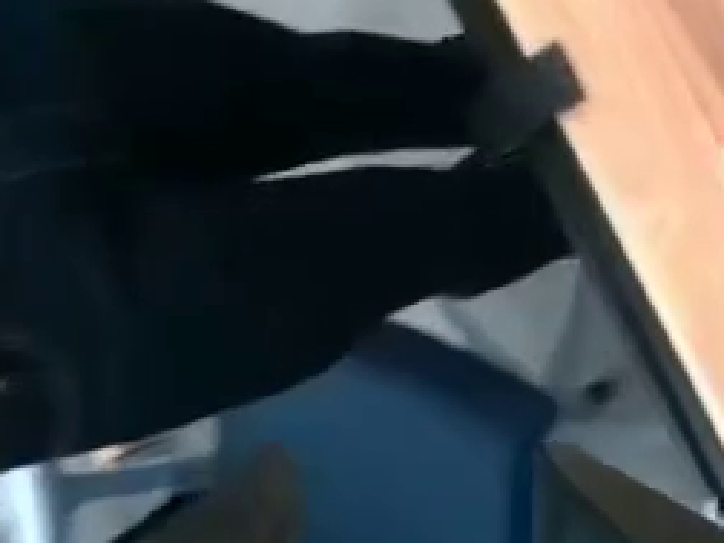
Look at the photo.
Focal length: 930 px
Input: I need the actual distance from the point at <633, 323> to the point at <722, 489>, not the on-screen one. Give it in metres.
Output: About 0.074 m, straight-line.
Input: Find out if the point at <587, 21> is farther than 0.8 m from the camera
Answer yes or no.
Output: no
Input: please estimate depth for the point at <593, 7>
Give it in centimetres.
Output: Estimated at 36.0 cm.
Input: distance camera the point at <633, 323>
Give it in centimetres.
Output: 38.2 cm.
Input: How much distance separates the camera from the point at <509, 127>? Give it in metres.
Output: 0.396 m, roughly.
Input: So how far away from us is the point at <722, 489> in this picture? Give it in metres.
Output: Somewhere near 0.370 m.
